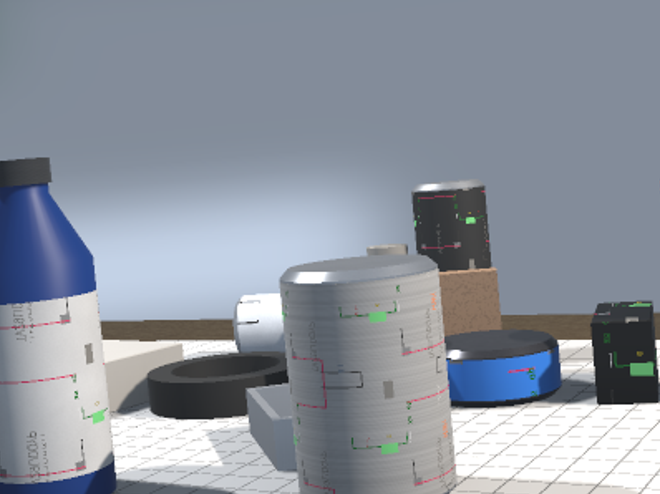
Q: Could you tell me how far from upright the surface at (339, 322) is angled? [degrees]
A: 0°.
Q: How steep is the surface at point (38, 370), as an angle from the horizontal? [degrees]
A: 90°.
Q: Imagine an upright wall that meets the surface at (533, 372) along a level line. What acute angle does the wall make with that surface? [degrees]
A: 0°.
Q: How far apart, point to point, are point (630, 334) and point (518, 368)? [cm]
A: 6.9 centimeters.
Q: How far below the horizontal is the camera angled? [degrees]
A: 4°.
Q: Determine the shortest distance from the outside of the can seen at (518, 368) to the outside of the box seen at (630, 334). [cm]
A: 2.3 centimeters.
